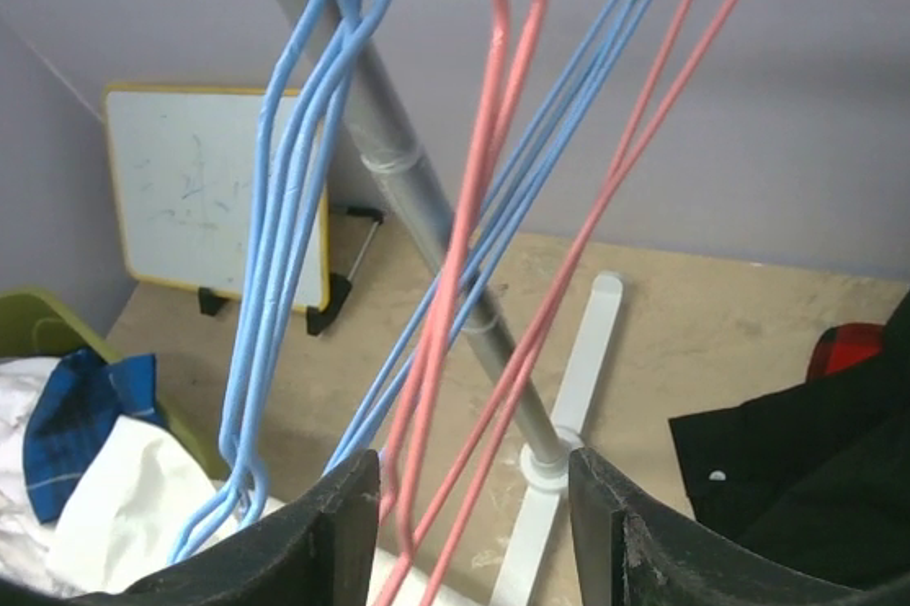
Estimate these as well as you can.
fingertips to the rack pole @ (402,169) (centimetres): 12.9
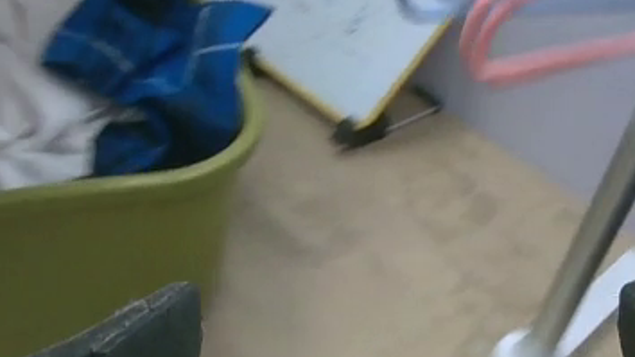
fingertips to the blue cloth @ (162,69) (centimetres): 38.1
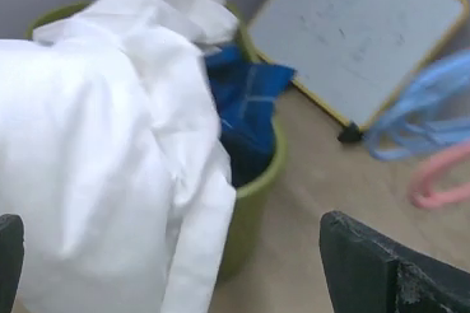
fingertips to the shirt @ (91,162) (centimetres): 24.1
